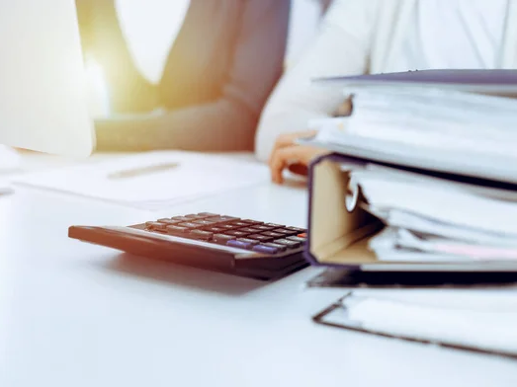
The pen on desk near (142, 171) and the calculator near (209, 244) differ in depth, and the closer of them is the calculator.
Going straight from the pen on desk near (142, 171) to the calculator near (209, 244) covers 503 mm.
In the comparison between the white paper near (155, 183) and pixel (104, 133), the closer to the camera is the white paper near (155, 183).
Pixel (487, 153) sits 689 mm from the camera.
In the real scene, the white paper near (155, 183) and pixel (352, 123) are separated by 511 mm, point to point.
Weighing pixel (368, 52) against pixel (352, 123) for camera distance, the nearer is pixel (352, 123).
